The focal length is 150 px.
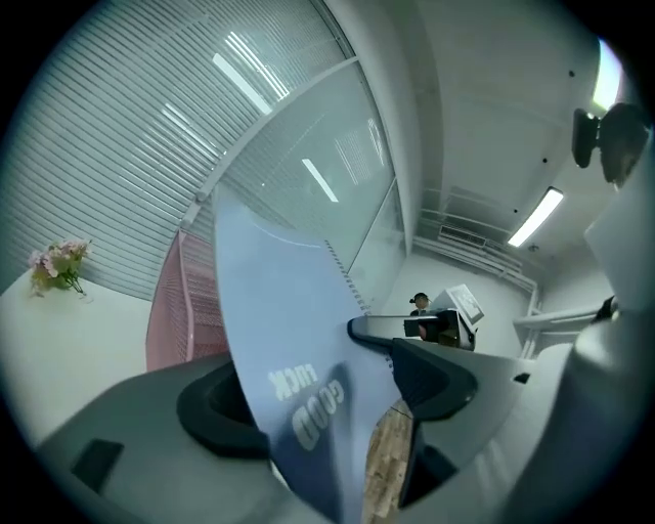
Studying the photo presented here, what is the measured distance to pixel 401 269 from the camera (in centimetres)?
316.4

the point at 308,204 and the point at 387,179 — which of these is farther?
the point at 387,179

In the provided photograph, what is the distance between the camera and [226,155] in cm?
37.1

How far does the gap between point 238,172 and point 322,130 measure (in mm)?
464

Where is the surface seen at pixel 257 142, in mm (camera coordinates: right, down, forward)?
(-256, -421, 436)

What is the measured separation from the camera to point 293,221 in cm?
69.3

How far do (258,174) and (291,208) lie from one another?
206mm

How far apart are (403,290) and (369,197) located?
2465 millimetres

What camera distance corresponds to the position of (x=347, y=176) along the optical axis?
864mm

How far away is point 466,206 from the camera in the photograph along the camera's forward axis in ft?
7.080

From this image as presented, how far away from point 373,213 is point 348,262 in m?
0.479

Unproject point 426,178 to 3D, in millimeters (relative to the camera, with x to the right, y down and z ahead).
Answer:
(1700, -1473, 2281)

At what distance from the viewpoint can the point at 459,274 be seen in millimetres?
2732

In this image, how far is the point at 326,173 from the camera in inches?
29.05

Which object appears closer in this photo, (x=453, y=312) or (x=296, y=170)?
(x=453, y=312)

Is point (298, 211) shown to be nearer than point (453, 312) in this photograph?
No

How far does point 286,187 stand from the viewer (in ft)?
1.973

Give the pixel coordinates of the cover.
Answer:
(275, 307)
